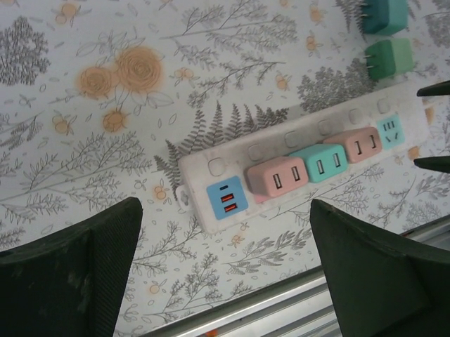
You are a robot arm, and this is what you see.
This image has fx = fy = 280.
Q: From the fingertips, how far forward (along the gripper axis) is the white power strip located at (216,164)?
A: Still 8.7 cm.
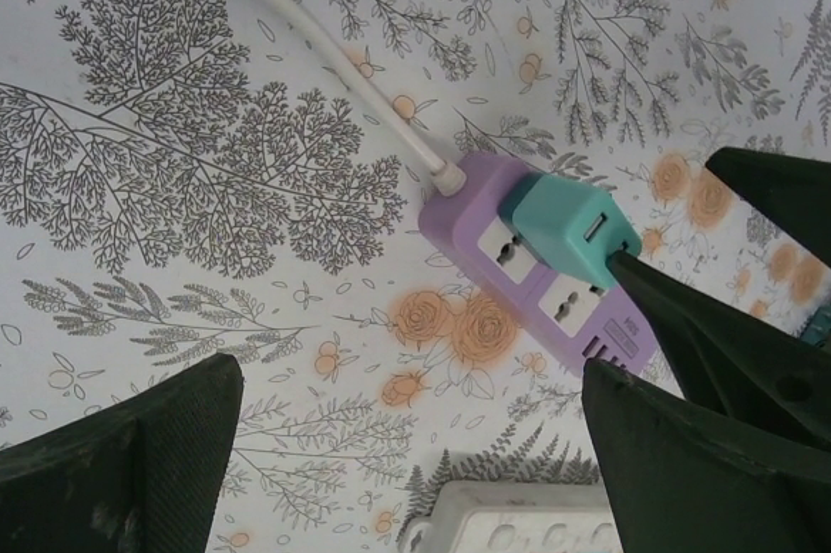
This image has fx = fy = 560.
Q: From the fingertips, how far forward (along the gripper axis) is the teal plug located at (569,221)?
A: Still 7.3 cm.
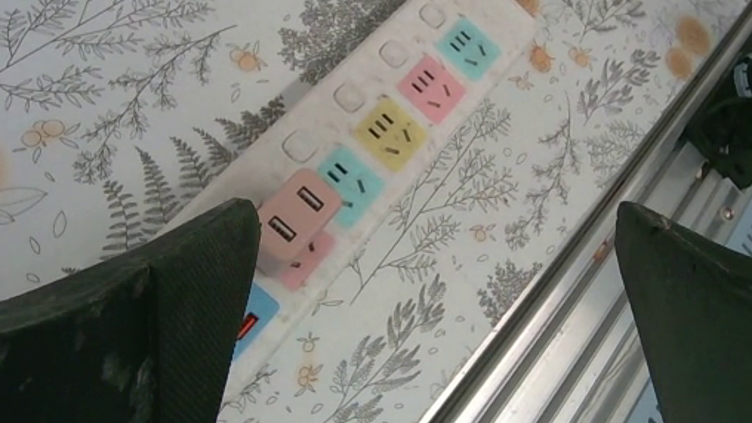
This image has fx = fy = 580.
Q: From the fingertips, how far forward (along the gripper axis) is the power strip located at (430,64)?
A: Still 18.3 cm.
